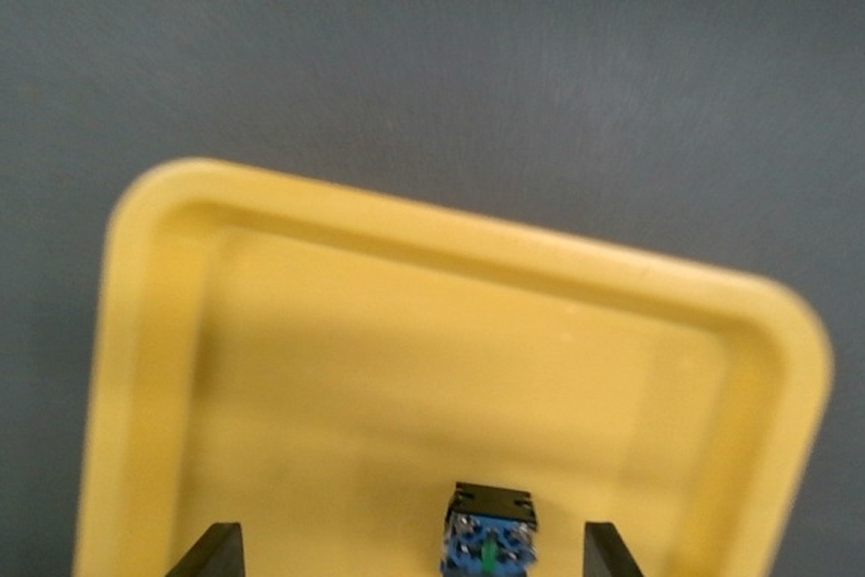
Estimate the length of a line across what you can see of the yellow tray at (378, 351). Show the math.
Physical size ≈ 26.3 cm
Edges: (91, 403), (777, 548)
Size in the image = √((777 − 91)² + (548 − 403)²) = 701 px
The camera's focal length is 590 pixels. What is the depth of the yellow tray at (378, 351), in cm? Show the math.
Depth = focal length × physical size ÷ size in the image = 590 × 26.3 ÷ 701 = 22.1 cm
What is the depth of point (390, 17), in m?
0.221
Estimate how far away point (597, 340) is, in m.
0.234
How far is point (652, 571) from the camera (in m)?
0.250
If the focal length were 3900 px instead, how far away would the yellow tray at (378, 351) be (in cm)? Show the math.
Depth = focal length × physical size ÷ size in the image = 3900 × 26.3 ÷ 701 = 146.3 cm
